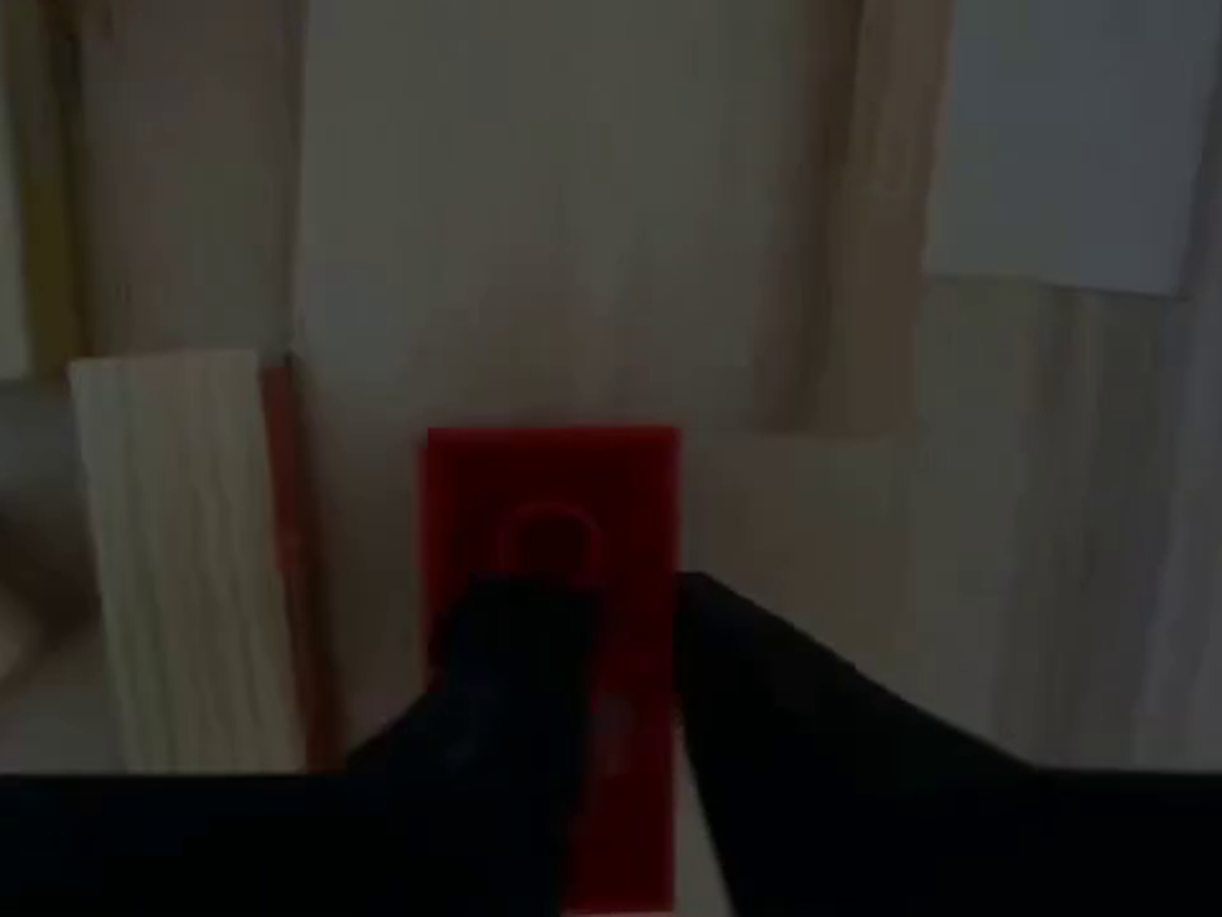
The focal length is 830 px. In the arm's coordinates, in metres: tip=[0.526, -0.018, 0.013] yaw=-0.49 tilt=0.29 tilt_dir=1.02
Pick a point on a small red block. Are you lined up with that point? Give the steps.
Small red block: pixel (551, 520)
Going straight down, the gripper lands at: (631, 603)
Offset right in the picture ≈ -0.011 m
Offset up in the picture ≈ 0.012 m
Picture right, in the arm's axes = (cos(yaw), sin(yaw)) = (cos(-0.49), sin(-0.49)) = (0.882, -0.471)
Picture up, in the arm's axes = (-sin(yaw), cos(yaw)) = (0.471, 0.882)
Move = offset right × picture right + offset up × picture up = -0.011 × (0.882, -0.471) + 0.012 × (0.471, 0.882) = (-0.004, 0.016) m
Target = tip + move = (0.526, -0.018) + (-0.004, 0.016) = (0.522, -0.002) m
Distance to move = √((-0.004)² + 0.016²) = 0.016 m
Lined up (within 0.02 m)? 0.016 < 0.02, so yes
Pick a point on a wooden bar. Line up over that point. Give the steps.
Wooden bar: pixel (184, 551)
Going straight down, the gripper lands at: (631, 603)
Offset right in the picture ≈ -0.057 m
Offset up in the picture ≈ 0.007 m
Picture right, in the arm's axes = (cos(yaw), sin(yaw)) = (cos(-0.49), sin(-0.49)) = (0.882, -0.471)
Picture up, in the arm's axes = (-sin(yaw), cos(yaw)) = (0.471, 0.882)
Move = offset right × picture right + offset up × picture up = -0.057 × (0.882, -0.471) + 0.007 × (0.471, 0.882) = (-0.047, 0.033) m
Target = tip + move = (0.526, -0.018) + (-0.047, 0.033) = (0.479, 0.015) m
Distance to move = √((-0.047)² + 0.033²) = 0.057 m
Lined up before moving (within 0.02 m)? 0.057 ≥ 0.02, so no
